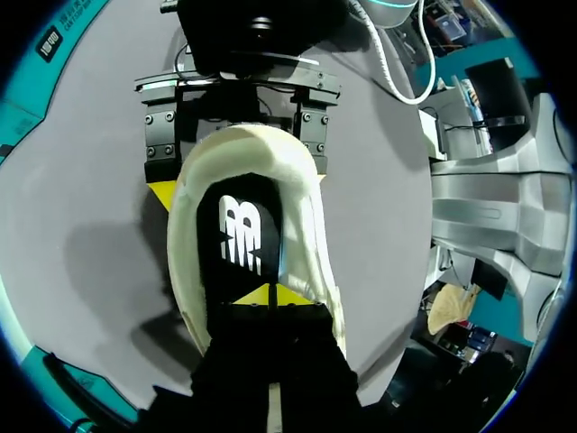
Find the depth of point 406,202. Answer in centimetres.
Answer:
24.1 cm or so.
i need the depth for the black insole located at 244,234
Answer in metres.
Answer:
It's about 0.131 m away.
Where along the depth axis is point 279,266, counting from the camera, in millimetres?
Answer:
Roughly 136 mm.
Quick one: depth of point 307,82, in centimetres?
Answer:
9.5 cm, roughly.
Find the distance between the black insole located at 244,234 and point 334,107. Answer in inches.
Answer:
They're about 6.9 in apart.
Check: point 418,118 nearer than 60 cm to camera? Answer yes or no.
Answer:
Yes.
